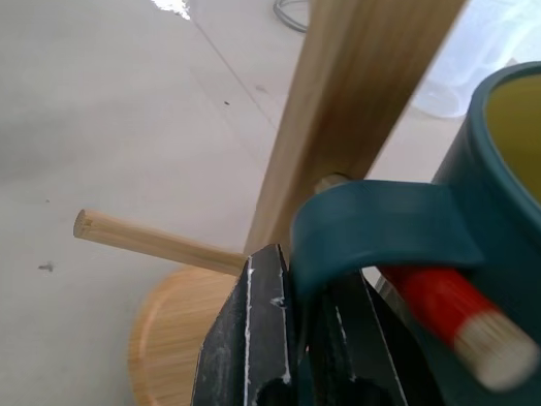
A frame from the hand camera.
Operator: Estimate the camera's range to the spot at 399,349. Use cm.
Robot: 6.3 centimetres.
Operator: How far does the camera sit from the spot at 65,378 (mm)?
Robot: 211 millimetres.
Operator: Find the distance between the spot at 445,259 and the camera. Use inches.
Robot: 2.7 inches.
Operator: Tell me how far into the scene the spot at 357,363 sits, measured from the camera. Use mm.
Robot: 60 millimetres.
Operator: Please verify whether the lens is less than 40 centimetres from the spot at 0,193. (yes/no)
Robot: Yes.
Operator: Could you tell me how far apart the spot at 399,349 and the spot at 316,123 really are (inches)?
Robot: 2.4 inches.
